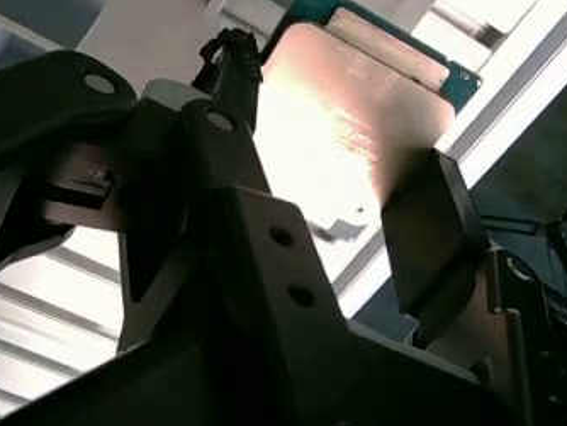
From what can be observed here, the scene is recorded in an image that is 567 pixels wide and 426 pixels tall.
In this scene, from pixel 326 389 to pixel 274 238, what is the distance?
0.03m

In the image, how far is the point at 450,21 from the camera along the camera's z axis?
26.5 cm

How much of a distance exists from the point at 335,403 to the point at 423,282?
0.237ft

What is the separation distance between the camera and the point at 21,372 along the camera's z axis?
389 mm

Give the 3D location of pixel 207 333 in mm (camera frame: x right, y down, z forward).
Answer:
(-9, 14, 81)

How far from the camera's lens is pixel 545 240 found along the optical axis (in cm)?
121.9

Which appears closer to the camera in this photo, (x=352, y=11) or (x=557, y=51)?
(x=352, y=11)

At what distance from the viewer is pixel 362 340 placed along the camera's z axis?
0.09m

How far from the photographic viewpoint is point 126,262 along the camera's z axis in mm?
112

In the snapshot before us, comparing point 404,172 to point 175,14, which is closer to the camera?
point 404,172

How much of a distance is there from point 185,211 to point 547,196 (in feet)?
4.37

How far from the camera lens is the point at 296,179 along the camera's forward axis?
6.23 inches

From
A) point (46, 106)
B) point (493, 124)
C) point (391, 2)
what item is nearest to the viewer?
point (46, 106)

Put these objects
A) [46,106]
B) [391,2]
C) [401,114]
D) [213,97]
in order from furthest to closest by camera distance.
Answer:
[391,2] > [401,114] > [213,97] > [46,106]

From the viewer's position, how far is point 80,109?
100mm

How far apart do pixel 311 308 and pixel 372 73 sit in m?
0.07

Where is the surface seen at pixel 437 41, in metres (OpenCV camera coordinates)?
(0.063, -0.070, 0.270)

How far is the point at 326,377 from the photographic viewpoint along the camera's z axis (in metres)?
0.07

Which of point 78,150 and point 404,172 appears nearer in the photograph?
point 78,150

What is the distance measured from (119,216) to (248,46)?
0.05 m

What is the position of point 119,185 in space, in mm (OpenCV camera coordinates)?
(-26, -4, 109)

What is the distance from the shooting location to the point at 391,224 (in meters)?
0.16
